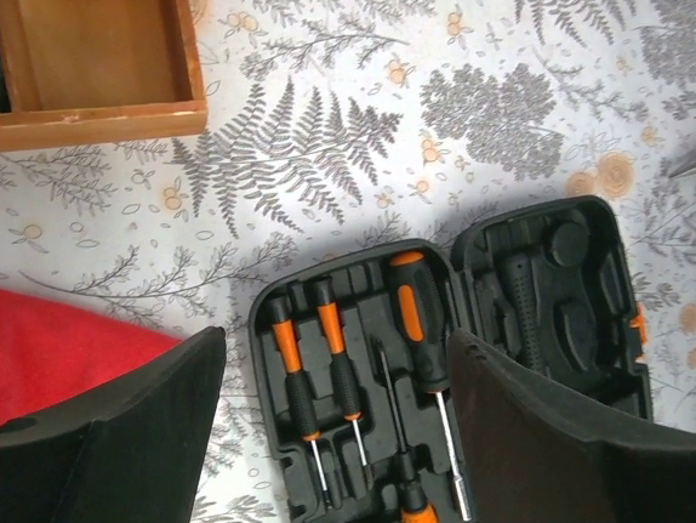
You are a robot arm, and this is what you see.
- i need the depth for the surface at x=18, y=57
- 236 mm
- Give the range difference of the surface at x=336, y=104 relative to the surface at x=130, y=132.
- 59 mm
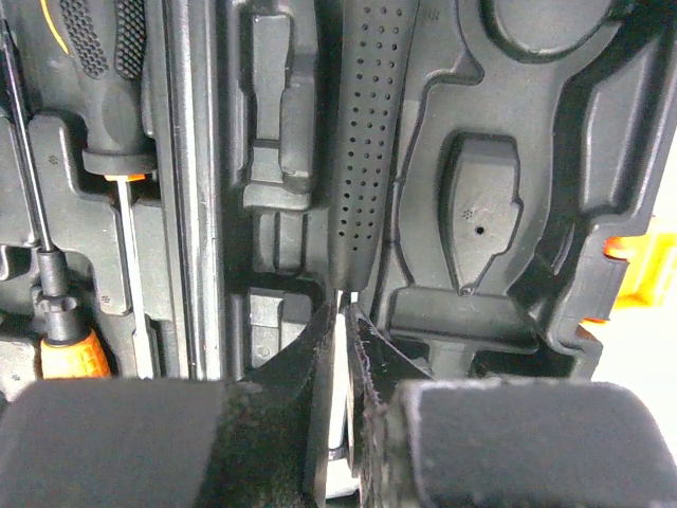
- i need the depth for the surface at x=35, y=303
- 175 mm
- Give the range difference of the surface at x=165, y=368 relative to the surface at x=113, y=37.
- 55 mm
